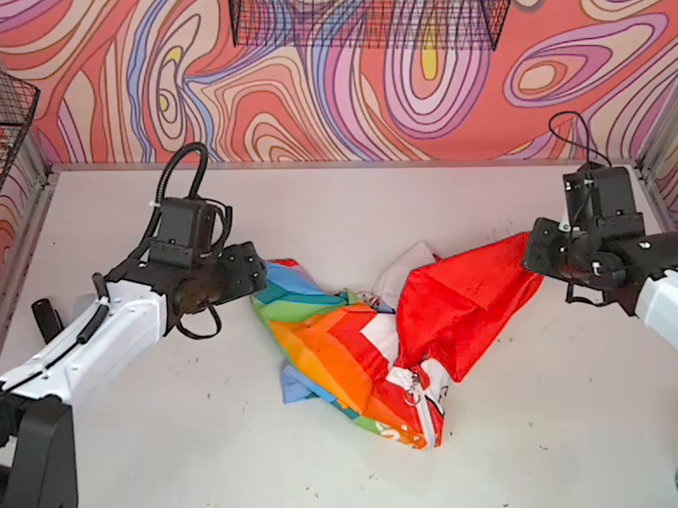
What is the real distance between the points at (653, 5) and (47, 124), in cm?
106.2
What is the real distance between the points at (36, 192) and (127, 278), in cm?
71.6
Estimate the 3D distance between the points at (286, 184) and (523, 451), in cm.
64.6
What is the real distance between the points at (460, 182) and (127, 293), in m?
0.759
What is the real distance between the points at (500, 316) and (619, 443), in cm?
25.5
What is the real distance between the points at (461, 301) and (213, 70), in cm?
57.2
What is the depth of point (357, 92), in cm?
115.0
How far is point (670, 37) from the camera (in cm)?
106.0
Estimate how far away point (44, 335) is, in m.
0.957
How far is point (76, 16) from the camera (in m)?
1.019
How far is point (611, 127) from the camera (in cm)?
121.3
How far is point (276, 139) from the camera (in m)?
1.224
